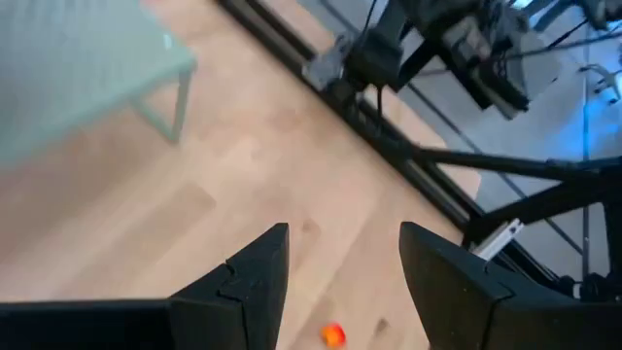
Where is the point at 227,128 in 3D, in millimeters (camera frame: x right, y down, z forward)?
(-127, -73, 467)

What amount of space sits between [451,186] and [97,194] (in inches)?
22.93

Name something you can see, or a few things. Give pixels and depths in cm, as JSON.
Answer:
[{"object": "tiny orange-red fruit", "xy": [334, 334], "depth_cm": 38.8}]

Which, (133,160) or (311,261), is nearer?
(133,160)

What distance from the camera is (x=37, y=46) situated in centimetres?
24.3

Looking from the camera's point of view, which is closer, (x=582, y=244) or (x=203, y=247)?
(x=203, y=247)

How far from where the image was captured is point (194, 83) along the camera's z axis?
18.66 inches

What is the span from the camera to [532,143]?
264.9cm

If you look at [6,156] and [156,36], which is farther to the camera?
[156,36]

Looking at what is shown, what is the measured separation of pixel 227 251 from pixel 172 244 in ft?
0.21

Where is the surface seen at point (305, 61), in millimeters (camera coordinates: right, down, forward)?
(-15, -217, 586)

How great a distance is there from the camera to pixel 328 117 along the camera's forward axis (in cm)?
57.2

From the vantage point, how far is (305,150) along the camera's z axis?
51.7cm

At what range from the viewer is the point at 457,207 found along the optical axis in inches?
24.00

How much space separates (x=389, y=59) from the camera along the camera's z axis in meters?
0.50

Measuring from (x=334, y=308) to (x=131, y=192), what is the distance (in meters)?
0.30

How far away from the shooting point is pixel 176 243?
37.0 centimetres

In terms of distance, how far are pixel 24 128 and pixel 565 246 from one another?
9.995 ft
